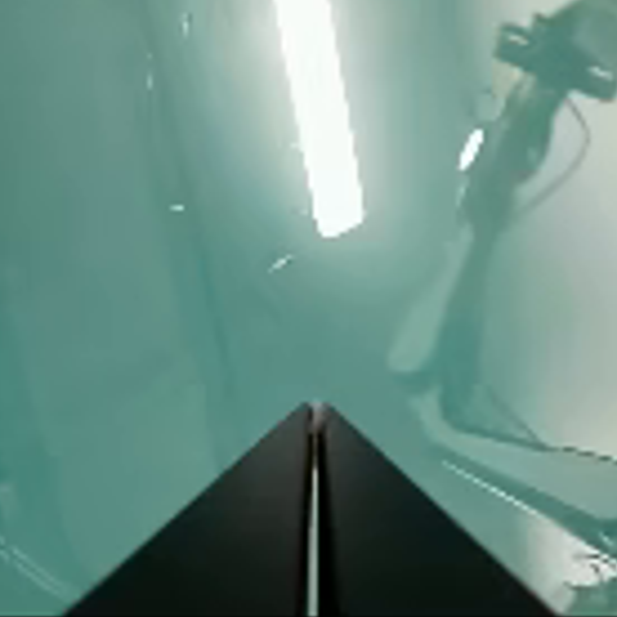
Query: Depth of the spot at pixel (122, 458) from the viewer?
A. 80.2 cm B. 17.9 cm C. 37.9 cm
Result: C.
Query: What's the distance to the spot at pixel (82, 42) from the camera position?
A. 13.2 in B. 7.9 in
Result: A.
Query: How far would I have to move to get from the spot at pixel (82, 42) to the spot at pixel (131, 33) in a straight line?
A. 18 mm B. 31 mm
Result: A.
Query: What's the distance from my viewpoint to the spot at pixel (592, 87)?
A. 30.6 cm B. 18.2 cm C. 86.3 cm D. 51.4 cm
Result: D.
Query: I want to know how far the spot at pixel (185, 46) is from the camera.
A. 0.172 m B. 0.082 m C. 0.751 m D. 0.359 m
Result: D.
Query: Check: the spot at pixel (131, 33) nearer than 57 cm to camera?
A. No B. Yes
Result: B.
